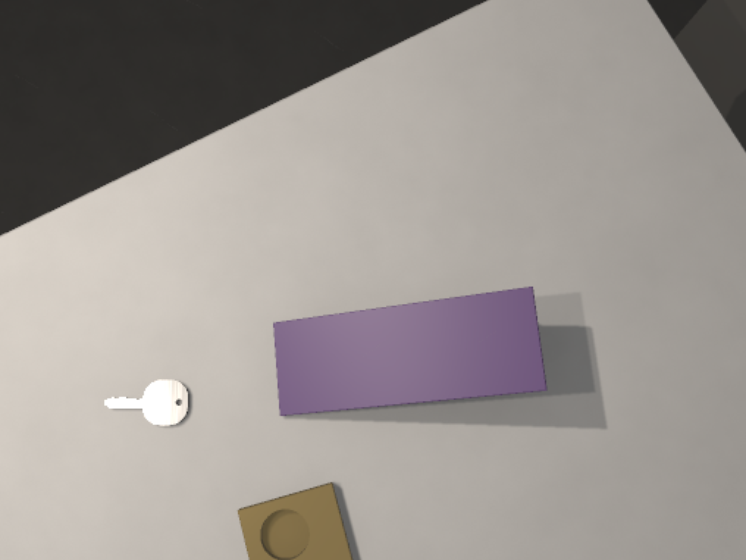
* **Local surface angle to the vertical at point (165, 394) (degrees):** 90
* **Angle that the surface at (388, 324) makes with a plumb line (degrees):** 72
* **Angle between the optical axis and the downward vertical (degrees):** 11
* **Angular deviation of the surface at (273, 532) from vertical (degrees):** 90
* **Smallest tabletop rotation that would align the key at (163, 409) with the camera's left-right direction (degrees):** 0
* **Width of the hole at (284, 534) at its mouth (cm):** 3
